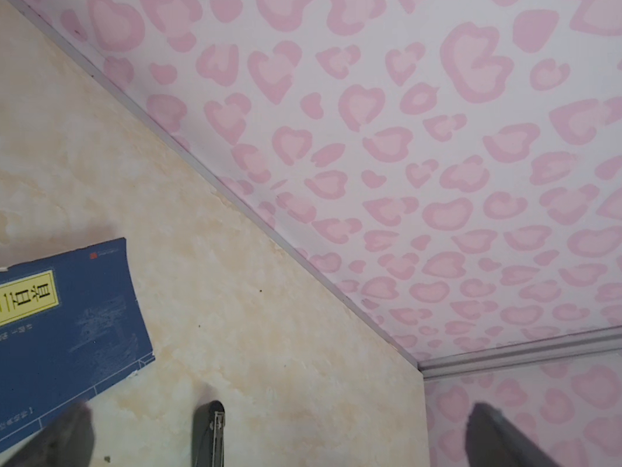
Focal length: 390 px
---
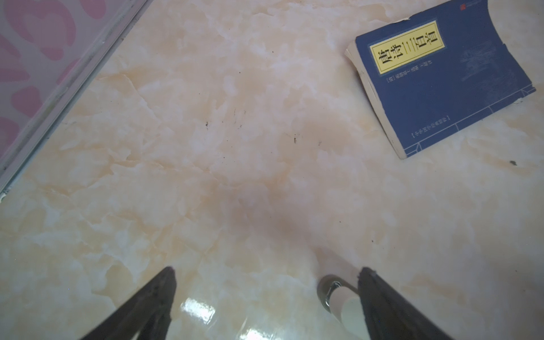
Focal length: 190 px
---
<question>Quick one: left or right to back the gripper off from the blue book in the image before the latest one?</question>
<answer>Right.</answer>
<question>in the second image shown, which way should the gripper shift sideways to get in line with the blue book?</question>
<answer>Right.</answer>
